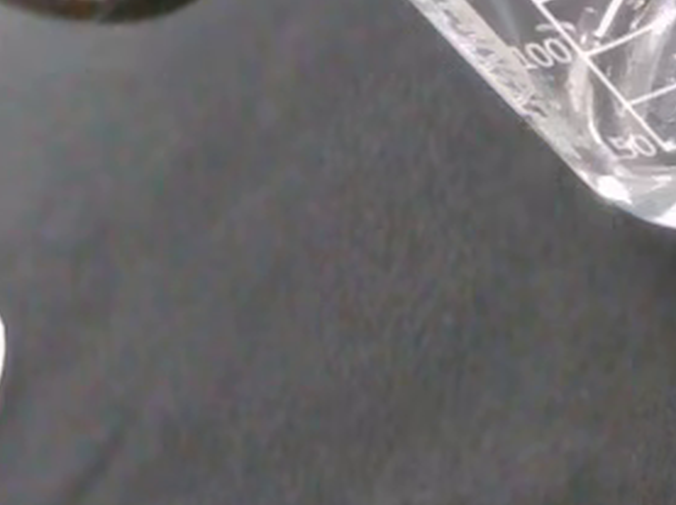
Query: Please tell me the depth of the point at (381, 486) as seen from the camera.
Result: 19.9 cm
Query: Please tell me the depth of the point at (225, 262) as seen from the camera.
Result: 26.6 cm
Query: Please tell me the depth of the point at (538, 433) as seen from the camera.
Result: 18.5 cm
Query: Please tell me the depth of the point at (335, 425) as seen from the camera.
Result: 21.5 cm
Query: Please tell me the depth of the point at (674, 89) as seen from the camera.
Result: 16.6 cm
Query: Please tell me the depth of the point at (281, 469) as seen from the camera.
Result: 21.8 cm
